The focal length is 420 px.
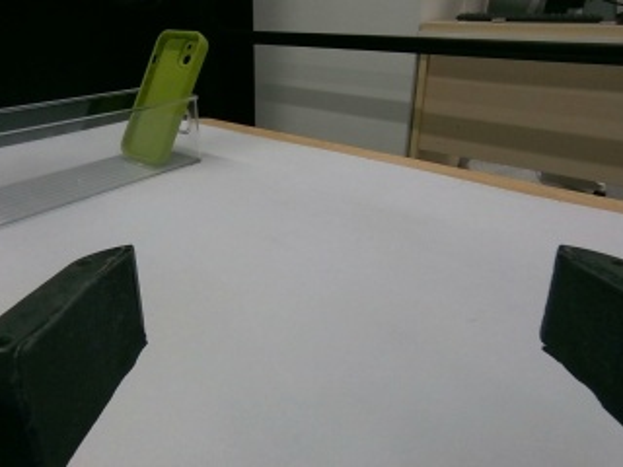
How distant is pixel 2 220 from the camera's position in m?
0.342

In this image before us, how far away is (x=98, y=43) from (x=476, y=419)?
1349 millimetres

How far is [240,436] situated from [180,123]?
360 millimetres

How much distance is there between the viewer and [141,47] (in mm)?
1285

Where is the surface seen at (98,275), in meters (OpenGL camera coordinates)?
(-0.038, -0.007, -0.075)

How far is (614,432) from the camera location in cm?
17.8

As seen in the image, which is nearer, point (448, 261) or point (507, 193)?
point (448, 261)

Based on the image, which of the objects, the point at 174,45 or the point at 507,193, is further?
the point at 174,45

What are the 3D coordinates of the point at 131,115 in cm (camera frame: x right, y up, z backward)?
(-17.5, 11.5, -40.8)

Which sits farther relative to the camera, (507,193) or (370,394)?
(507,193)

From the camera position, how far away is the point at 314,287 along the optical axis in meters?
0.270

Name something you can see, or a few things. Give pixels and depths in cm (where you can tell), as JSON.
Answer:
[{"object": "case", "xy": [164, 94]}, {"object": "tray", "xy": [18, 185], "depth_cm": 34.7}]

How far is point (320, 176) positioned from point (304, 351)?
0.869ft

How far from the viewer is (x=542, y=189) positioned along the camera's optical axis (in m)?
0.478

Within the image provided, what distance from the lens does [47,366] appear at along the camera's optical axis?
0.197 ft

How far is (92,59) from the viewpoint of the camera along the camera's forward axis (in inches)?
46.24

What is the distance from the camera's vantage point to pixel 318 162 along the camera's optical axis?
0.494m

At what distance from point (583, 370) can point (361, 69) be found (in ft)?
5.241
